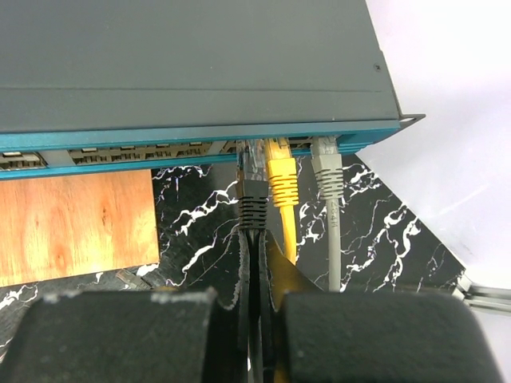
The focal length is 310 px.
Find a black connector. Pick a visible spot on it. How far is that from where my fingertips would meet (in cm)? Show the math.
Where the fingertips would meet: at (254, 235), depth: about 14.9 cm
Black connector: at (252, 191), depth: about 13.5 cm
Ahead = object depth - fingertip depth = 13.5 - 14.9 = -1.4 cm
Right of the fingertips: about -0.1 cm
Down from the fingertips: about -2.1 cm
Straight-line distance = sqrt(ahead^2 + right^2 + down^2) = sqrt((-1.4)^2 + (-0.1)^2 + (-2.1)^2) = 2.5 cm
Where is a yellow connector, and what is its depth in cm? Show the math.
Pixel: (281, 165)
Edge pixels: (274, 202), (298, 199)
Size in pixels = sqrt((298 - 274)^2 + (202 - 199)^2) = 24 px
Real size: about 1.1 cm
Distance from the camera = focal length * real size / size in pixels = 310 * 1.1 / 24 = 14.2 cm
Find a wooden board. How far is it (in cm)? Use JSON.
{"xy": [73, 225], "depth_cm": 36.8}
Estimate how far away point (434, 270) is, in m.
0.508
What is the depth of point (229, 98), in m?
0.131
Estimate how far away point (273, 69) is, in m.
0.142
